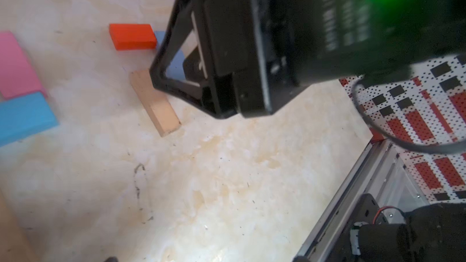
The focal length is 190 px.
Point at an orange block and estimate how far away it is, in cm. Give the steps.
Location: (131, 35)
Endpoints: (111, 37), (155, 37)
Span in the image = 155 − 111 = 44 px
Physical span ≈ 5.2 cm
Distance = focal length × physical span / span in the image = 190 × 5.2 / 44 = 22.5 cm
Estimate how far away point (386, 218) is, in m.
0.361
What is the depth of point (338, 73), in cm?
7.6
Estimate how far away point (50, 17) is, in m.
0.210
